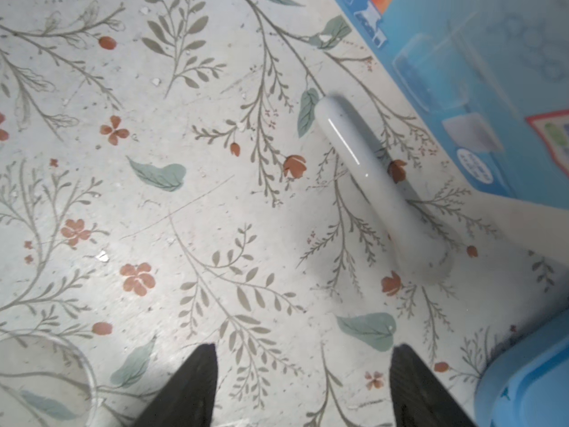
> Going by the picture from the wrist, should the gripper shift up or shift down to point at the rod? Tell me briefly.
Up, as the camera sees it.
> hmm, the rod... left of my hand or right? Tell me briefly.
Should be right.
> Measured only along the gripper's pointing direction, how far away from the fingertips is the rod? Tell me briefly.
67 mm along the approach axis.
